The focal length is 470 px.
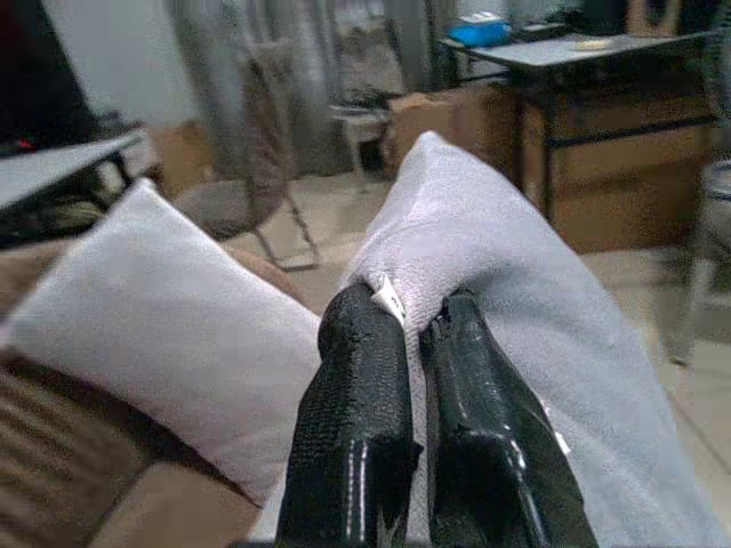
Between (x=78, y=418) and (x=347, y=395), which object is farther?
(x=78, y=418)

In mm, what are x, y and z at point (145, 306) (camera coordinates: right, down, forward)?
(-264, 40, 551)

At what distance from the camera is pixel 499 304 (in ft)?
0.37

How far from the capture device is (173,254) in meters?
0.58

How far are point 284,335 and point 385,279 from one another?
0.54 meters

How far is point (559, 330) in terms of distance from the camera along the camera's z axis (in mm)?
115

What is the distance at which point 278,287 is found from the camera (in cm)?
72.6

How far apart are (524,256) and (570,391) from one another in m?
0.03

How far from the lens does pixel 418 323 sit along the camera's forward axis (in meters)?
0.08

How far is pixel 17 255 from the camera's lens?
64.6 centimetres

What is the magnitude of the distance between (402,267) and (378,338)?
0.072 feet

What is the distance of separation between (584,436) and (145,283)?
1.825 feet

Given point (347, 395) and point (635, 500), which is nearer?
point (347, 395)

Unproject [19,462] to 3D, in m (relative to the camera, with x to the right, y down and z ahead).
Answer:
(-0.408, 0.222, 0.547)

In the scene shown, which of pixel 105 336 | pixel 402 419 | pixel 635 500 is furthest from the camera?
pixel 105 336

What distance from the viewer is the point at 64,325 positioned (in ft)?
1.76

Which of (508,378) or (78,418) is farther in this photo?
(78,418)

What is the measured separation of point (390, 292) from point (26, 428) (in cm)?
65.6

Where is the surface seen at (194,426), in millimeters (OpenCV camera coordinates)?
(-212, 187, 569)

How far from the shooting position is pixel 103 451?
63.0 cm

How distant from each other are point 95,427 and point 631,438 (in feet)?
2.28

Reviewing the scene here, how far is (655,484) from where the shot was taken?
0.10 metres

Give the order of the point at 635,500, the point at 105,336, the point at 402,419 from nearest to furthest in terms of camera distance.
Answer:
the point at 402,419 < the point at 635,500 < the point at 105,336
